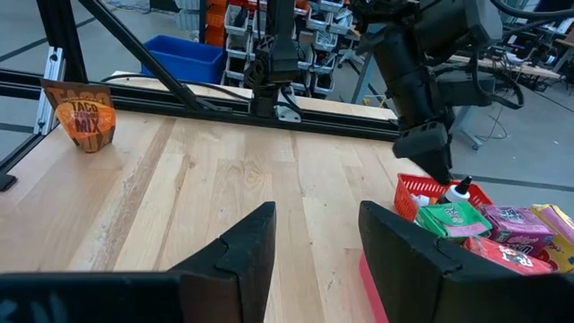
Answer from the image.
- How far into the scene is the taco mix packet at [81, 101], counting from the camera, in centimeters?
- around 41.0 cm
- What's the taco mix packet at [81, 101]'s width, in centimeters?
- around 8.5 cm
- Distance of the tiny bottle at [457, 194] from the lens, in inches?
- around 15.5 in
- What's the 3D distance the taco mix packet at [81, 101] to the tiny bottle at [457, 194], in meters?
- around 0.540 m
